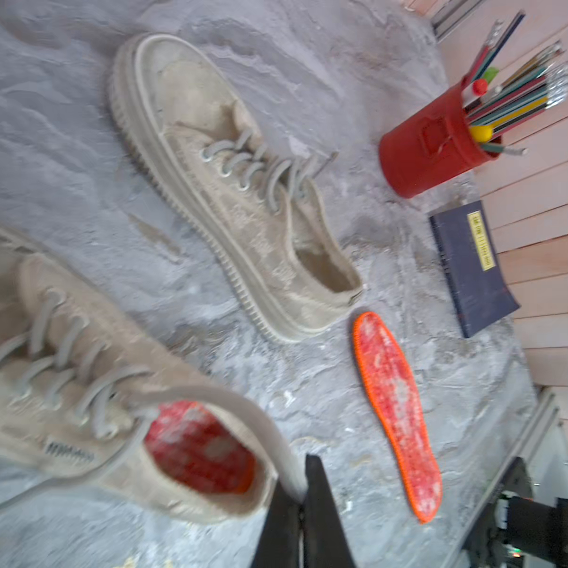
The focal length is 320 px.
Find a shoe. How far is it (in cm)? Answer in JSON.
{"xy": [248, 198], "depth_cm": 22.8}
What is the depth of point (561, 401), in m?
0.65
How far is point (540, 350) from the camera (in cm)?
65.1
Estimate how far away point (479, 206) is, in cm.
52.9
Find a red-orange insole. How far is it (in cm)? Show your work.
Pixel: (383, 365)
Endpoints: (363, 313), (438, 509)
Size in pixels = √((438 - 363)² + (509 - 313)²) = 210 px
Real size ≈ 23.9 cm
Distance from the camera = focal length × real size / size in pixels = 320 × 23.9 / 210 = 36.4 cm
